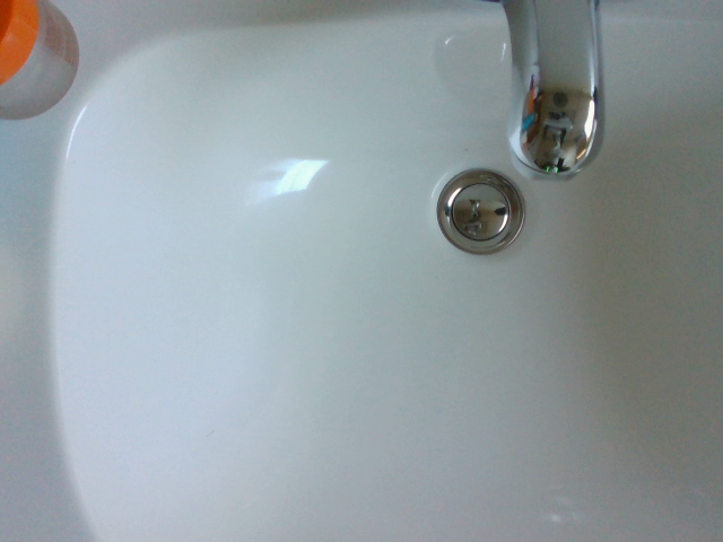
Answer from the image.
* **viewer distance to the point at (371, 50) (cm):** 28.7
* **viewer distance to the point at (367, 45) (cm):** 28.7
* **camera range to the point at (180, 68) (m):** 0.288
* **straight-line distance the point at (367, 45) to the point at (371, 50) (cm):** 0.2
